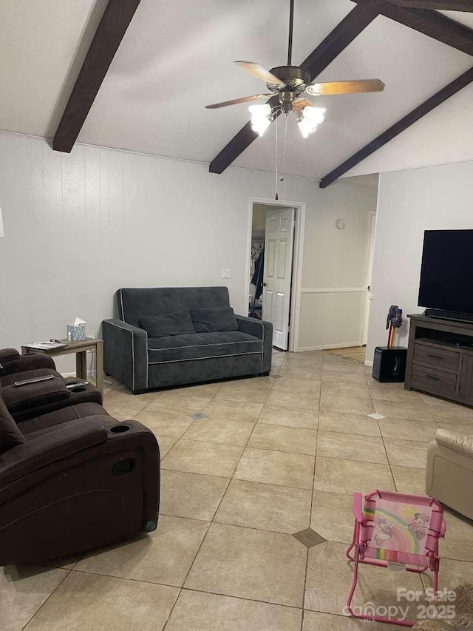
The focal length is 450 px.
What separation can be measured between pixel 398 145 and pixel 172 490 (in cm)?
460

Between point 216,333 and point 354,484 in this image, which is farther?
point 216,333

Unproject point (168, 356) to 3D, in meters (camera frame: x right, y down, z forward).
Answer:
(-0.67, 0.41, 4.50)

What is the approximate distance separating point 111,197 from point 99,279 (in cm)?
88

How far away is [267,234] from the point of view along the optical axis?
6938 millimetres

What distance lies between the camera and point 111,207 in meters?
4.89

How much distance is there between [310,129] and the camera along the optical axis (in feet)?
10.6

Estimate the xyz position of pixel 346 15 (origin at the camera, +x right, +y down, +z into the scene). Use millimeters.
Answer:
(855, -2337, 3533)

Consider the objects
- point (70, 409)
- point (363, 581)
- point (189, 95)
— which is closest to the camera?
point (363, 581)

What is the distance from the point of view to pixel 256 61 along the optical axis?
3861 mm

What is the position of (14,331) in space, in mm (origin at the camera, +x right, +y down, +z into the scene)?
(-2180, 152, 4453)

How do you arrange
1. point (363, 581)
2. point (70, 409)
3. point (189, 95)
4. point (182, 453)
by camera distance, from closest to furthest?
1. point (363, 581)
2. point (70, 409)
3. point (182, 453)
4. point (189, 95)

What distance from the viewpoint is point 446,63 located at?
4.27 meters

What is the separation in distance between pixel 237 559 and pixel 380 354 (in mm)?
3399

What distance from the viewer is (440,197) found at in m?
4.96

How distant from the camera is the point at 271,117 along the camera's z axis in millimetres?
3312

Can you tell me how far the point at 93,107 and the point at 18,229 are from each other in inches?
53.1

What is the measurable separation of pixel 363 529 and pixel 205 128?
416cm

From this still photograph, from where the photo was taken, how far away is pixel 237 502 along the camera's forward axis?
262 centimetres

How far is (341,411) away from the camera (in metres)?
4.18

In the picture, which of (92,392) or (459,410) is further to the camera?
(459,410)

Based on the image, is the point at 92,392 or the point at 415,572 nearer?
the point at 415,572

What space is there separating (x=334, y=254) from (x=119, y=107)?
3.67 meters
